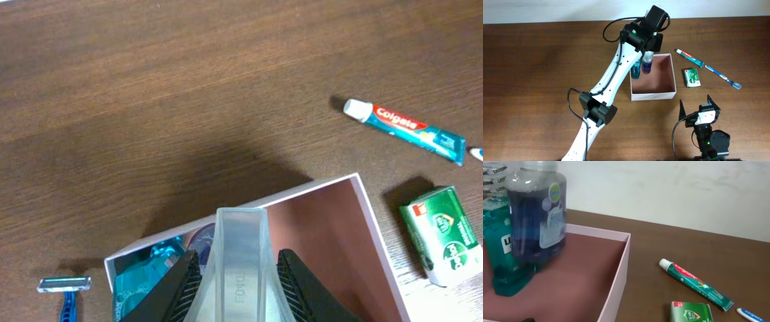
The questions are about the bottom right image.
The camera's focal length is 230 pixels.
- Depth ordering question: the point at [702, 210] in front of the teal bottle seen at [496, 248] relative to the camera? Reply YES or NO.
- NO
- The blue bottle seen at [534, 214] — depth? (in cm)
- Estimated at 26.7 centimetres.
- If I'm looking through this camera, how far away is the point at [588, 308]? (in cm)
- The depth is 33.1 centimetres.
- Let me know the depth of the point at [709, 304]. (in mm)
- It's about 355 millimetres away.
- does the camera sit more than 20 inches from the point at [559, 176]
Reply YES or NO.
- NO
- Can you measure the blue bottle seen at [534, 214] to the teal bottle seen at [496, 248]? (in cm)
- Around 7.7 centimetres, point to point.
